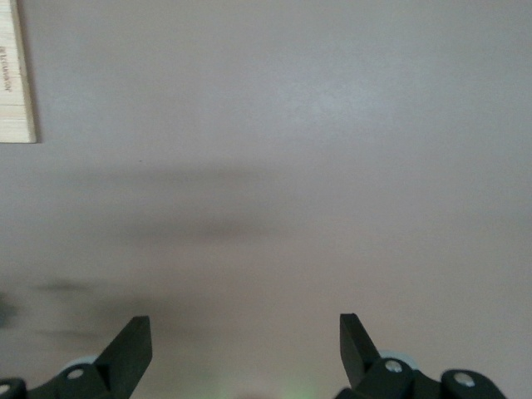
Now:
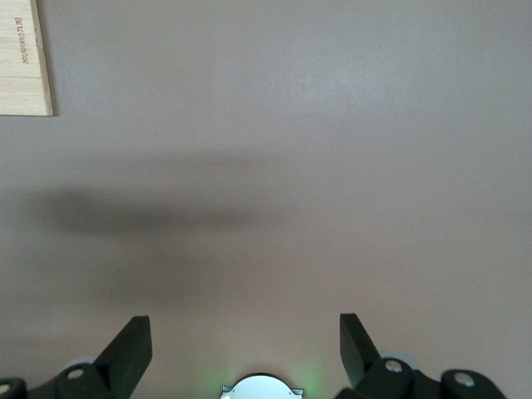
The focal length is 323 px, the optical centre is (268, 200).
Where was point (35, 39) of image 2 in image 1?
[18, 67]
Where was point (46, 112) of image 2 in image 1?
[29, 139]
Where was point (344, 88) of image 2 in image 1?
[329, 112]
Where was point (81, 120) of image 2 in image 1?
[66, 146]
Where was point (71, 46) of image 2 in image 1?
[55, 74]
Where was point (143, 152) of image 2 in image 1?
[128, 178]
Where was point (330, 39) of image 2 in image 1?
[314, 65]
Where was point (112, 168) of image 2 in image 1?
[97, 194]
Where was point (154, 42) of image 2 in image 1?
[139, 69]
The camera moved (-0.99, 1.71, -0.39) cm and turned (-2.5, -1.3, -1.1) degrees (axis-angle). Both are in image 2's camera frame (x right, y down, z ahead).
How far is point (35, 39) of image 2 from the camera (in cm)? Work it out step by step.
In image 1: (18, 67)
Lens distortion: small
Without the rotation = (18, 67) rotated by (2.5, 1.3, 1.1) degrees = (28, 48)
Disparity in y = 48 - 39 = 9 px, too small to triangulate
Depth by eye ~ 53.6 cm
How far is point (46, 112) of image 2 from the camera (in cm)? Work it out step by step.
In image 1: (29, 139)
Lens distortion: small
Without the rotation = (29, 139) rotated by (2.5, 1.3, 1.1) degrees = (39, 121)
Disparity in y = 121 - 112 = 9 px, too small to triangulate
Depth by eye ~ 57.0 cm
